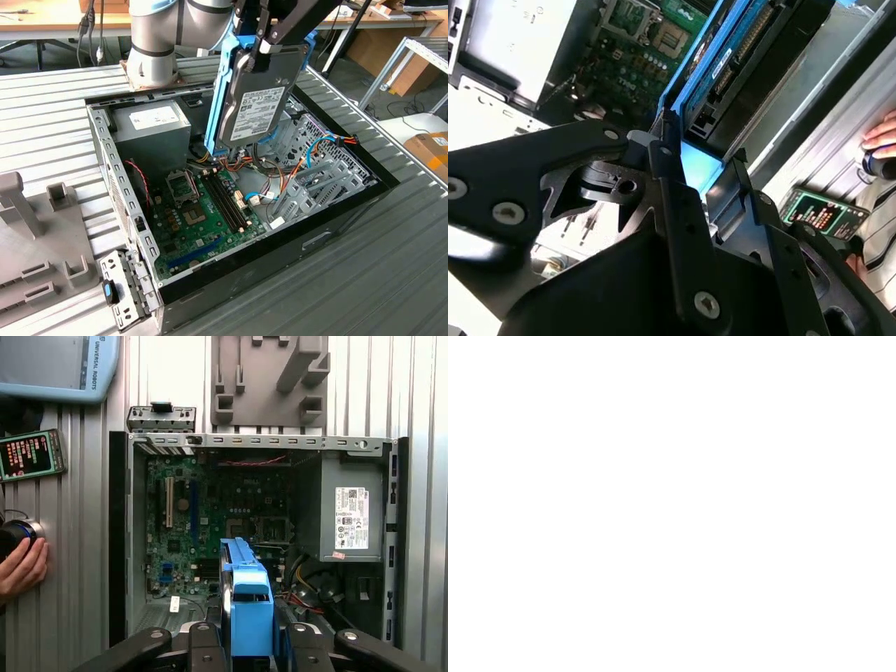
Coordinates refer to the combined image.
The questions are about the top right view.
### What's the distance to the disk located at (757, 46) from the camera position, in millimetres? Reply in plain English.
Approximately 133 mm.

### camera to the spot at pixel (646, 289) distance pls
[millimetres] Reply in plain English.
69 mm.

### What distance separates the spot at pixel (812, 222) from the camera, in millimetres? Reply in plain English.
The camera is 592 mm from the spot at pixel (812, 222).

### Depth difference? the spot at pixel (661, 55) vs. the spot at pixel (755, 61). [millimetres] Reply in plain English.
The gap is 315 mm.

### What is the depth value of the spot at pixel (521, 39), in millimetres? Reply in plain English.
Maybe 312 mm.

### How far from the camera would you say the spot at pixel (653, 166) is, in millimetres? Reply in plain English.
Looks like 108 mm.

